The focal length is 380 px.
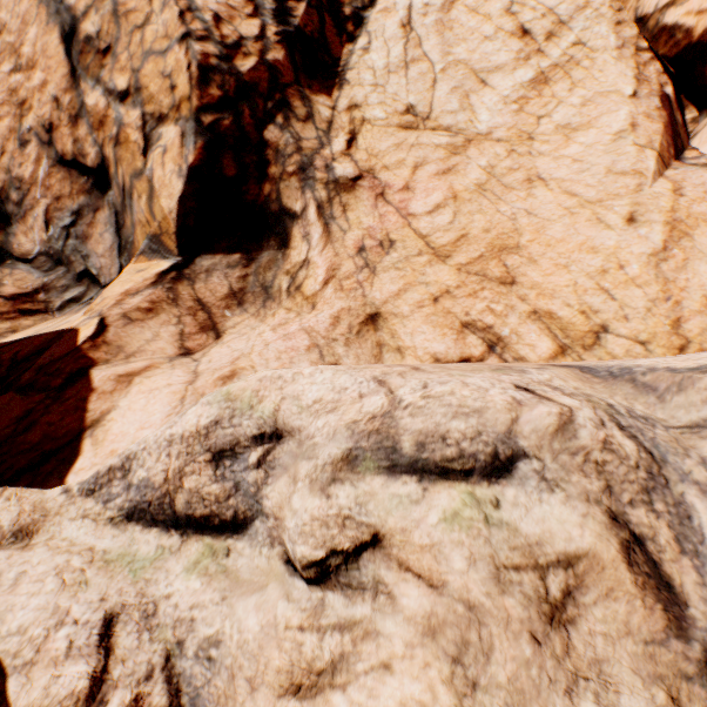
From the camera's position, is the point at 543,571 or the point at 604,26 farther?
the point at 604,26

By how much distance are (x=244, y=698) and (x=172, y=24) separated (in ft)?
46.5

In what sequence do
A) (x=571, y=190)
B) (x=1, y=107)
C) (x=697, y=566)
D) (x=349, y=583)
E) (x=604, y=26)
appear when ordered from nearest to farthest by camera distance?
(x=697, y=566) → (x=349, y=583) → (x=571, y=190) → (x=604, y=26) → (x=1, y=107)

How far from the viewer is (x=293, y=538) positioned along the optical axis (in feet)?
11.3

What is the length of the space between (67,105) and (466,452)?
52.0 ft

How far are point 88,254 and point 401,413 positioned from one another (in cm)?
1342

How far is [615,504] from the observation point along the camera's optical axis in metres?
2.59

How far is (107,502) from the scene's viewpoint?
4402 mm

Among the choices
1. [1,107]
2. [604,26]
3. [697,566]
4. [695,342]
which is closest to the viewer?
[697,566]

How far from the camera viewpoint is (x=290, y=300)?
9.78m

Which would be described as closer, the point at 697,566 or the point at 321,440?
the point at 697,566

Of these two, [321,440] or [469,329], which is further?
[469,329]

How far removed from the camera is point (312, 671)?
2.92 metres

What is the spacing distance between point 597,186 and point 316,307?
7273mm

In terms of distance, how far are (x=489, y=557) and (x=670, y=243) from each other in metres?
8.53

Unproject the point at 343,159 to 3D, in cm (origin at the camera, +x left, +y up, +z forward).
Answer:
(28, 548, 1048)

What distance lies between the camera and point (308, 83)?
1133 cm

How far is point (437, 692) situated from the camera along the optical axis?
7.73 ft

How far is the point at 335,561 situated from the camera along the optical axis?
125 inches

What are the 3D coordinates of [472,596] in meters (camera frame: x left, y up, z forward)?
(-0.78, -1.57, 2.46)

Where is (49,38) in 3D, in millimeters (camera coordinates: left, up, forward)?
(9675, 10063, 11888)

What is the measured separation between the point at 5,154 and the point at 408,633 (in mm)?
18288

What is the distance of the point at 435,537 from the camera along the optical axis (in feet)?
9.05
